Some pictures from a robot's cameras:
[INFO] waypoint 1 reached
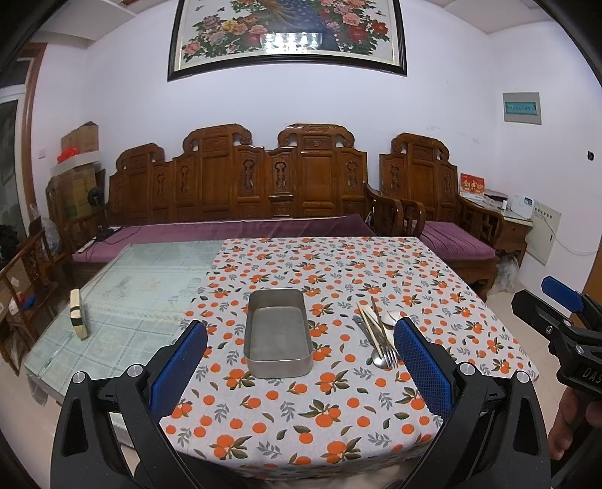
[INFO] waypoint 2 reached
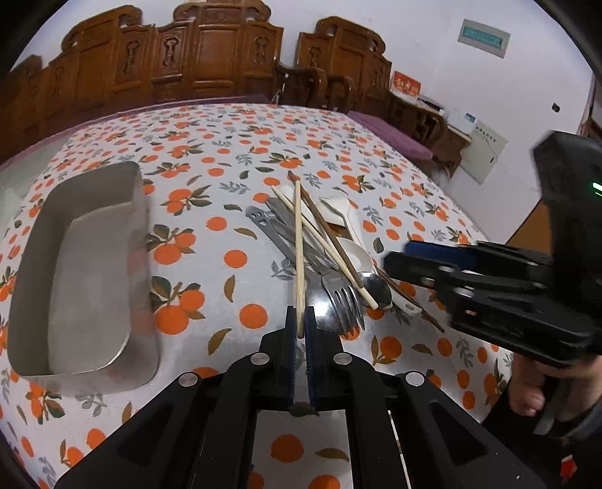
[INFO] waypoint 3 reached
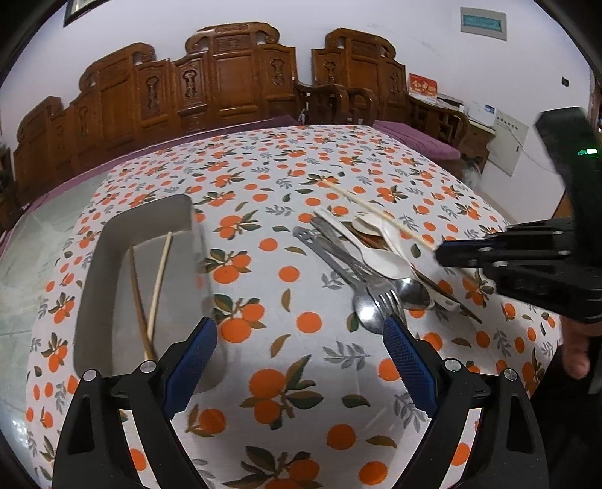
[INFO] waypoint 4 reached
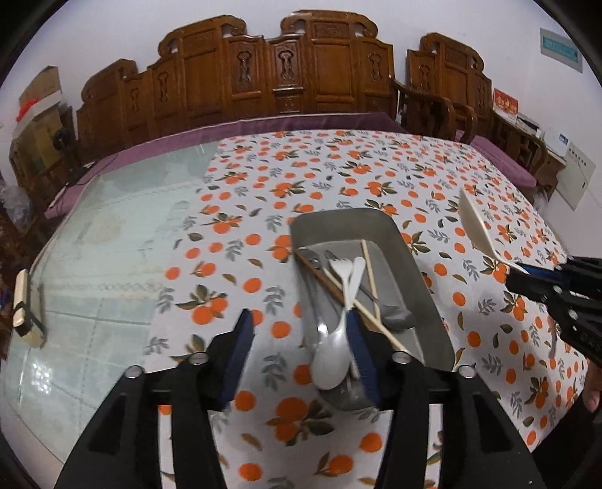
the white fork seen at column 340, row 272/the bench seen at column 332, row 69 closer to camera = The white fork
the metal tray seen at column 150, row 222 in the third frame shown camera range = 24 cm
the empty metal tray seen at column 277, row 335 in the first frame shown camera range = 47 cm
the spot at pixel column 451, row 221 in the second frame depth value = 35 cm
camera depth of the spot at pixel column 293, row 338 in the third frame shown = 18 cm
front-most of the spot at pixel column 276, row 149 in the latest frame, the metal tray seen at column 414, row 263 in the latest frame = The metal tray seen at column 414, row 263 in the latest frame
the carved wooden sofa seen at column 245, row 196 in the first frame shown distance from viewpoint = 150 cm
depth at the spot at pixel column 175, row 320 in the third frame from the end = 15 cm
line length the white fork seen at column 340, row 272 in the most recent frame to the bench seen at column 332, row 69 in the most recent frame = 121 cm
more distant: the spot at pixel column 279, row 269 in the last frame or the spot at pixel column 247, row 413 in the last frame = The spot at pixel column 279, row 269 in the last frame
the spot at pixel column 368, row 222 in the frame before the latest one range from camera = 26 cm
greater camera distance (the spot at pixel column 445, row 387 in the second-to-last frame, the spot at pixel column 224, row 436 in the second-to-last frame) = The spot at pixel column 224, row 436 in the second-to-last frame
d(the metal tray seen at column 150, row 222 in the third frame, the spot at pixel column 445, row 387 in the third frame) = 31 cm
